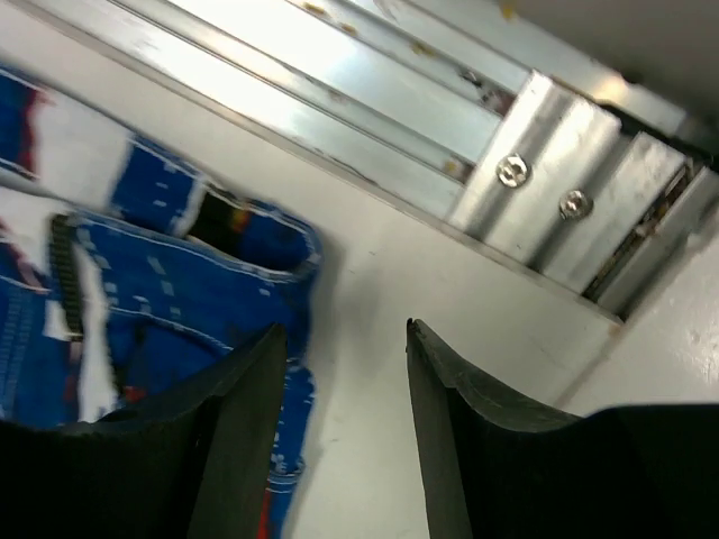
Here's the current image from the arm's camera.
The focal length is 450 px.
Q: If the waistband at 158,281 tows the aluminium track at 393,101 behind it, which way is the pair heading in the image, right or left? Format: JSON
A: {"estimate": "left"}
Q: If a tracker's offset is estimated x minus true x (rightward positive), and it put the estimate on the aluminium track at 393,101 when the truth was the waistband at 158,281, is the offset negative or positive? Format: JSON
A: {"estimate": "positive"}
